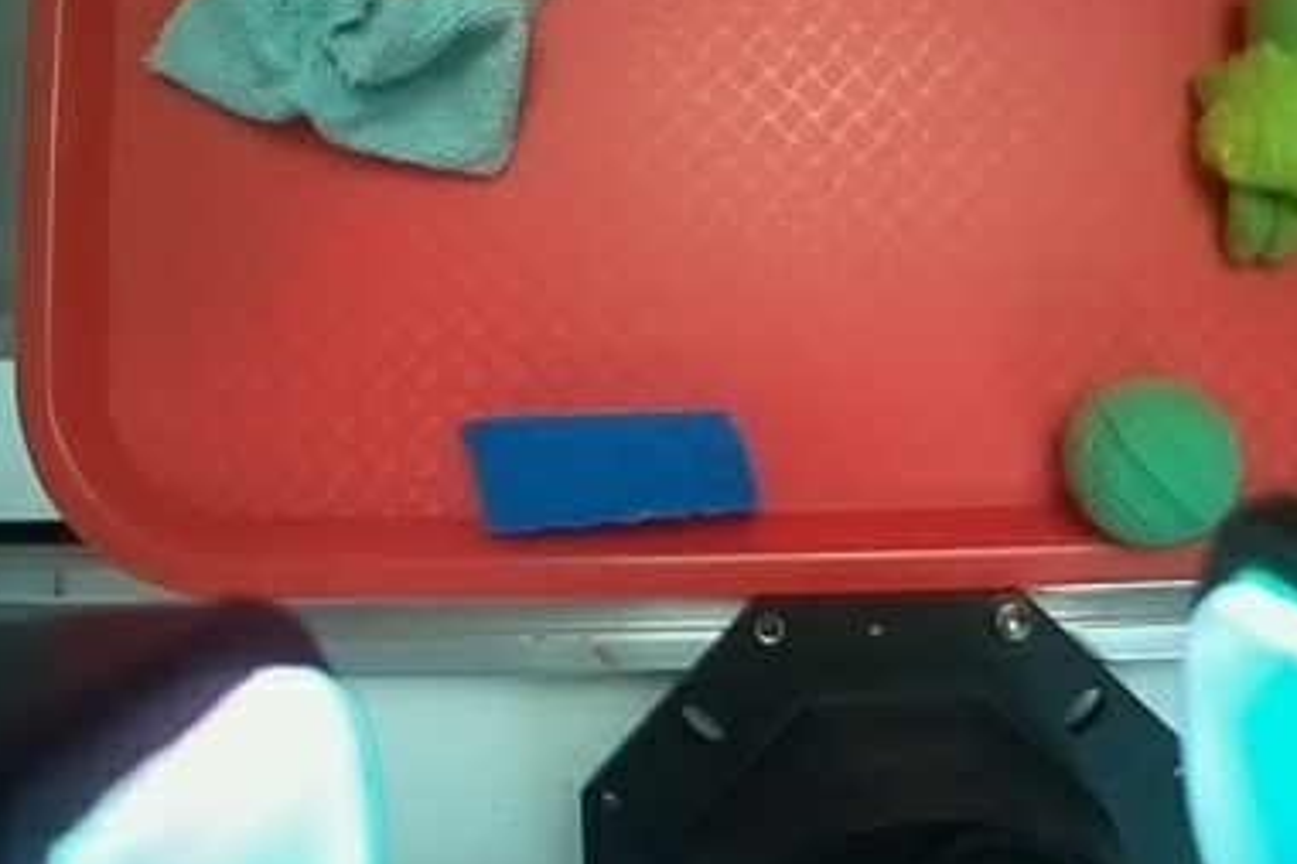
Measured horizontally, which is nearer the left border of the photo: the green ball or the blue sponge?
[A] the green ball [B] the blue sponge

B

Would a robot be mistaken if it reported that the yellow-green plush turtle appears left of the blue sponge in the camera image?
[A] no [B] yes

B

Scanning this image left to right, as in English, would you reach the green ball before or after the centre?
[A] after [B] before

A

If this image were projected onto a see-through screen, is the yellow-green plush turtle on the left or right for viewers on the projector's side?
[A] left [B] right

B

